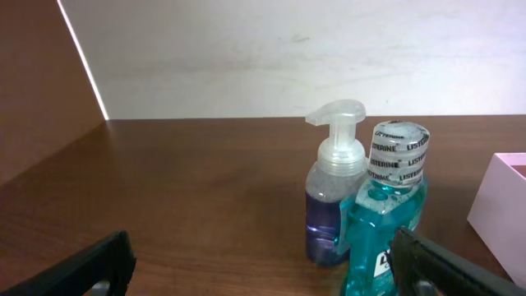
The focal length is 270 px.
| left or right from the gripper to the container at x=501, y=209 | right |
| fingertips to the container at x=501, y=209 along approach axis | 0.139m |
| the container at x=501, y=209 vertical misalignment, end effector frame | 0.097m down |
